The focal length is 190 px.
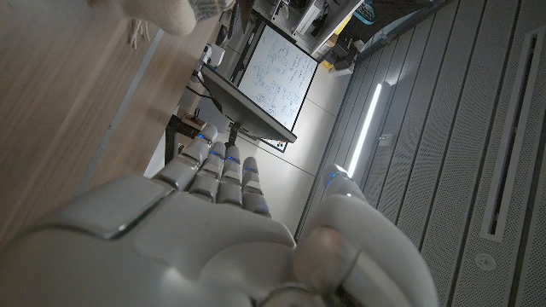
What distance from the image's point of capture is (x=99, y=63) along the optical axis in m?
0.202

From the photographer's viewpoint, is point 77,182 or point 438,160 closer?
point 77,182

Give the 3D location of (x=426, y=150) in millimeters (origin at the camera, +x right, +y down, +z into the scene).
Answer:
(1215, -54, 1457)

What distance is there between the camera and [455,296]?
3.280 ft

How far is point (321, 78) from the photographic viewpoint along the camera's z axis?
2.673 metres

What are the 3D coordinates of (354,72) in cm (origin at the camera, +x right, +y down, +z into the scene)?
(130.9, -122.3, 290.7)

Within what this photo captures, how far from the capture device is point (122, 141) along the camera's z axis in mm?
323

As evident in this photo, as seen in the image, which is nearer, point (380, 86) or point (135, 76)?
point (135, 76)

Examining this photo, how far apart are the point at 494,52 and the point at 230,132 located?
192.6 cm

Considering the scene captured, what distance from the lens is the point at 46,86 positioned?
15.8 centimetres

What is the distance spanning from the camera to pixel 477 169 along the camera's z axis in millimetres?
1144

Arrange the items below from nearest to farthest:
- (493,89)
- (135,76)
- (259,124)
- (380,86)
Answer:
(135,76) → (259,124) → (493,89) → (380,86)

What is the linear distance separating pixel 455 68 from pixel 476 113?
50.3 centimetres

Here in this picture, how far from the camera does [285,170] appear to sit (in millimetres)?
2461

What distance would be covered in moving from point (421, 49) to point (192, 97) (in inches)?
92.05

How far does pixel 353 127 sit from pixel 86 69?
8.297 feet

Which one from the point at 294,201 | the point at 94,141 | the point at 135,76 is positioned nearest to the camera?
the point at 94,141

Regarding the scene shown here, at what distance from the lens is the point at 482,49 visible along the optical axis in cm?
142.7

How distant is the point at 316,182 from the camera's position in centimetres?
254.2

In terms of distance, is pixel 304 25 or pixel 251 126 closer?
pixel 251 126

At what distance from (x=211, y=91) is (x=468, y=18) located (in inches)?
91.77

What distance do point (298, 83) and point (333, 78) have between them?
0.742 metres

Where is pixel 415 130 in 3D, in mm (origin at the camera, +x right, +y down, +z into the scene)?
(1245, -215, 1616)
